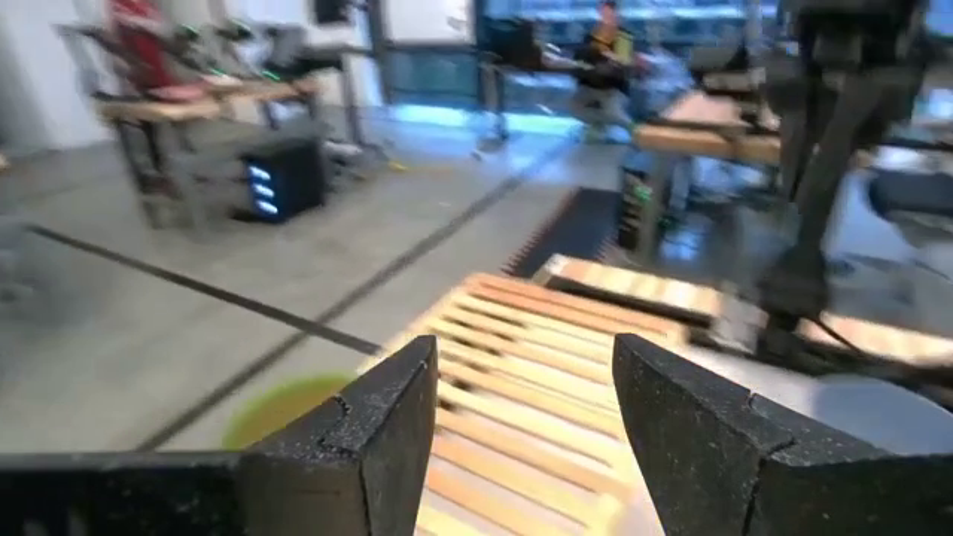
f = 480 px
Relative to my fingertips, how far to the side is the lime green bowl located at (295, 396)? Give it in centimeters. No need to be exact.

15 cm to the left, approximately.

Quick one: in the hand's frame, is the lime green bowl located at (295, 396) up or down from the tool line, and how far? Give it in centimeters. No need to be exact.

It's 16 cm down.

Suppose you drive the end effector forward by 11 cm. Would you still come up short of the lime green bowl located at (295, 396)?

Yes

